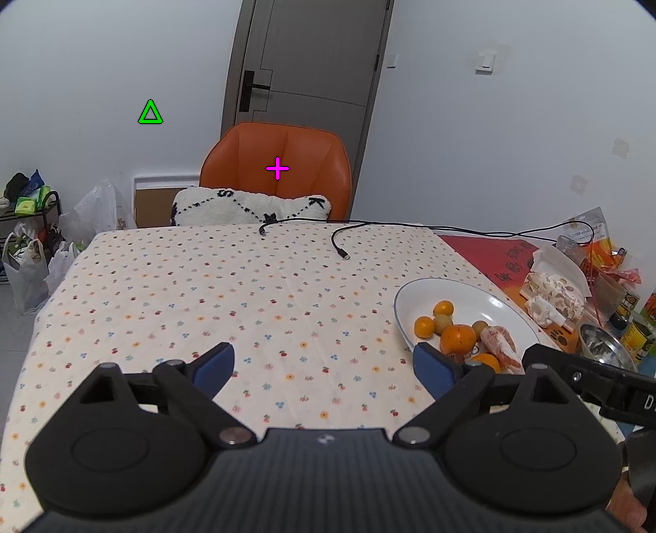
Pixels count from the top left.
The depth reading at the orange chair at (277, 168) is 933 millimeters.
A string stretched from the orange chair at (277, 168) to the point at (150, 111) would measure 962 millimeters.
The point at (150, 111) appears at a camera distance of 1231 millimeters.
